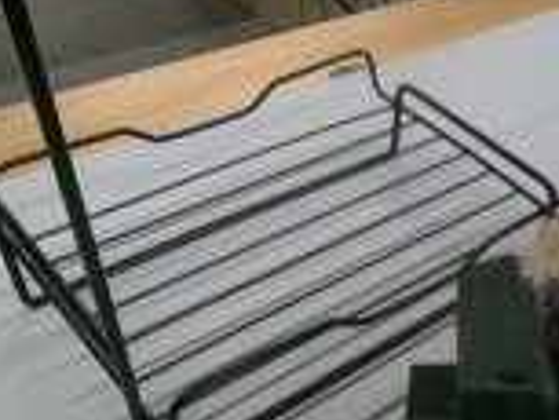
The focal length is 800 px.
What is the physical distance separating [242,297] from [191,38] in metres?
1.539

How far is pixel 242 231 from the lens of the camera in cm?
38.7

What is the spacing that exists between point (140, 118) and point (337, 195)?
146mm

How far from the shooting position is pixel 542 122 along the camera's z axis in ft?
1.519

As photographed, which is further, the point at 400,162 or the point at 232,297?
the point at 400,162

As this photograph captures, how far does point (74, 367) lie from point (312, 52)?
308 mm

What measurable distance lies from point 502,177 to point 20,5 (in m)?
0.295

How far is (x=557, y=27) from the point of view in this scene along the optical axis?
1.845 ft

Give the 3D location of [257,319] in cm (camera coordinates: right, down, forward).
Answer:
(-0.8, 4.6, 34.2)

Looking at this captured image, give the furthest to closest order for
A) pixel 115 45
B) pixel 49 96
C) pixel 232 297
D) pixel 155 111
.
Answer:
1. pixel 115 45
2. pixel 155 111
3. pixel 232 297
4. pixel 49 96

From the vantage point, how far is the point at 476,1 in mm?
630

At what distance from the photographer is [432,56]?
0.522 m

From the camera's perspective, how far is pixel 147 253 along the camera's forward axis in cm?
37.6

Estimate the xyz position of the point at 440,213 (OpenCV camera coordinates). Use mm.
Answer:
(81, 1, 396)

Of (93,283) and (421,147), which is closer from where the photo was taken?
(93,283)

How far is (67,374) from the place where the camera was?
32.3 cm

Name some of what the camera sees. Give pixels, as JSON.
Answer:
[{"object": "wire rack", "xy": [253, 268]}]

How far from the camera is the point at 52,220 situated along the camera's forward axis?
15.52 inches
